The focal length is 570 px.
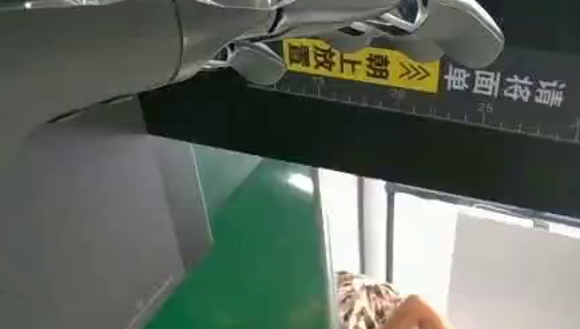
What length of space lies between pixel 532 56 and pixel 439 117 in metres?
0.06

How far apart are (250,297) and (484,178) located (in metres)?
0.42

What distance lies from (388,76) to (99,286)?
25.5 centimetres

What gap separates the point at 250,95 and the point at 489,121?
151mm

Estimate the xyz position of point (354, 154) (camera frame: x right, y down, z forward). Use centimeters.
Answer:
(4.2, -0.6, 35.9)

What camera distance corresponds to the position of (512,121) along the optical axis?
0.972ft

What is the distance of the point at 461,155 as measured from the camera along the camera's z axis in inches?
12.72

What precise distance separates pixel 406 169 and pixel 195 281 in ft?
0.94

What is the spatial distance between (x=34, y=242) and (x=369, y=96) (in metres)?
0.22

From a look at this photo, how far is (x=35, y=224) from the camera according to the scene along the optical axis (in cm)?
35.9

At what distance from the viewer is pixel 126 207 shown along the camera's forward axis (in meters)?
0.43

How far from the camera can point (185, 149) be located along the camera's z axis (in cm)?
49.4

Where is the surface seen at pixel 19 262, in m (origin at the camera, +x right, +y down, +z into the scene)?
(-0.157, 0.058, 0.353)

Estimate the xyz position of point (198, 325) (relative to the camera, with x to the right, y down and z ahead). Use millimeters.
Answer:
(-88, 159, 574)

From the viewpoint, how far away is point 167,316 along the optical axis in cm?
52.0

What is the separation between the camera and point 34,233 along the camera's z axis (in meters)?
0.36

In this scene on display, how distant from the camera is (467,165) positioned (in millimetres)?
325

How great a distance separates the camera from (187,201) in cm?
51.1
